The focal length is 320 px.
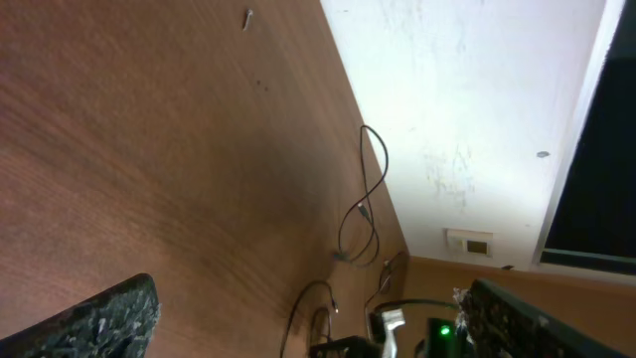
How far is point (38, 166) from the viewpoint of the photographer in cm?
19.7

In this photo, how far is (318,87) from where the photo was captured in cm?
51.0

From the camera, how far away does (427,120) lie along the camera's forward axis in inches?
25.05

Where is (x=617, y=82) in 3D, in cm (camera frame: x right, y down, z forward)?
(48.4, -15.8, 51.8)

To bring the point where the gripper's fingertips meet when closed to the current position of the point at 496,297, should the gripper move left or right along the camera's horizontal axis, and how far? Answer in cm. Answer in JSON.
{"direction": "right", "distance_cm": 4.7}

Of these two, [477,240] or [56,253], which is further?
[477,240]

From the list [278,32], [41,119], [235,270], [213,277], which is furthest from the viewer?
[278,32]

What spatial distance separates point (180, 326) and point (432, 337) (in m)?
0.335

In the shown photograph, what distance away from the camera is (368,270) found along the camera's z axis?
76.1cm

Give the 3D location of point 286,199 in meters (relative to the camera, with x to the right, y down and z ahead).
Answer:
(-0.044, 0.027, 0.446)

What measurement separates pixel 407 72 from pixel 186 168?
0.423 metres

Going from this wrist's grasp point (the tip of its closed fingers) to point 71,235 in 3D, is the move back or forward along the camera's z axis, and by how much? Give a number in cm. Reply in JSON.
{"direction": "forward", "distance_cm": 11.9}

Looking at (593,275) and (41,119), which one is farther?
(593,275)

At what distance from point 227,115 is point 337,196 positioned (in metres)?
0.298

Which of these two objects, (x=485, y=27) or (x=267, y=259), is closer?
(x=267, y=259)

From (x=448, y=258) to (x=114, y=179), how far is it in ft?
3.506

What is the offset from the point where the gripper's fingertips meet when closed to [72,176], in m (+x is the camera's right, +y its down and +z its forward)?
(-0.164, -0.036, 0.119)

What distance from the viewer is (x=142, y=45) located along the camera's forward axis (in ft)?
0.830

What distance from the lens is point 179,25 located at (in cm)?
28.1

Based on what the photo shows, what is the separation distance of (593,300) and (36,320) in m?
1.205

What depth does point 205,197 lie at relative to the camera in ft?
1.040

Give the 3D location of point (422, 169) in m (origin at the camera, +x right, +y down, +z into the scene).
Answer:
(0.246, -0.024, 0.764)

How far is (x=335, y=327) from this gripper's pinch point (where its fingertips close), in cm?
57.2

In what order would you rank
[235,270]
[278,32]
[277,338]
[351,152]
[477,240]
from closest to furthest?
[235,270] → [278,32] → [277,338] → [351,152] → [477,240]

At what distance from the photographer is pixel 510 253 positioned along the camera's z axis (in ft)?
3.095

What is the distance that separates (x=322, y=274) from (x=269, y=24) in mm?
393

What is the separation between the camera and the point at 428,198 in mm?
851
